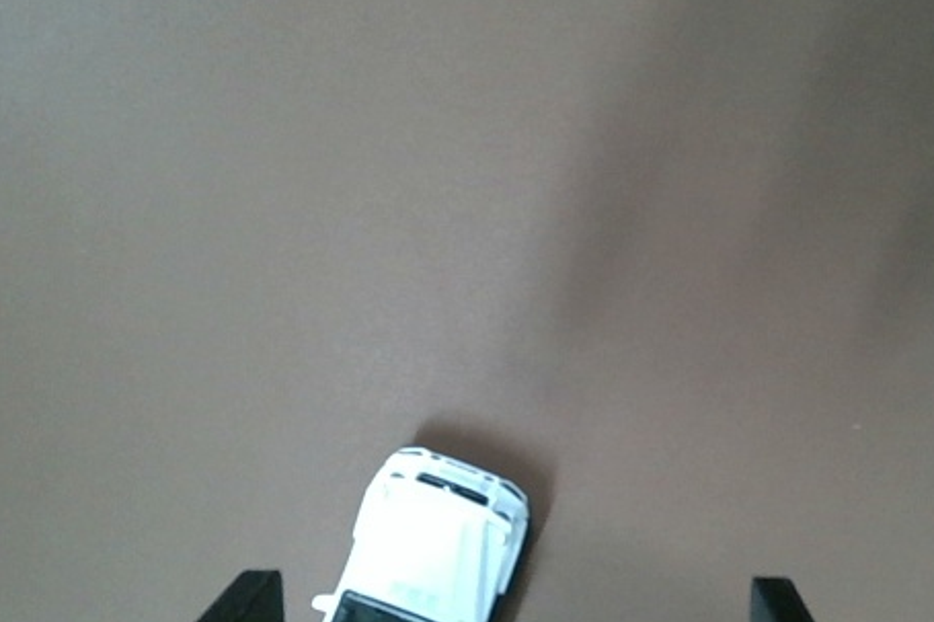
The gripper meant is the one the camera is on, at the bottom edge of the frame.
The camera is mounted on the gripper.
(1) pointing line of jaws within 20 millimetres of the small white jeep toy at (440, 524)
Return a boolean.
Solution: false
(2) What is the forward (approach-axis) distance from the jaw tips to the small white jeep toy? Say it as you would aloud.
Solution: eighty millimetres
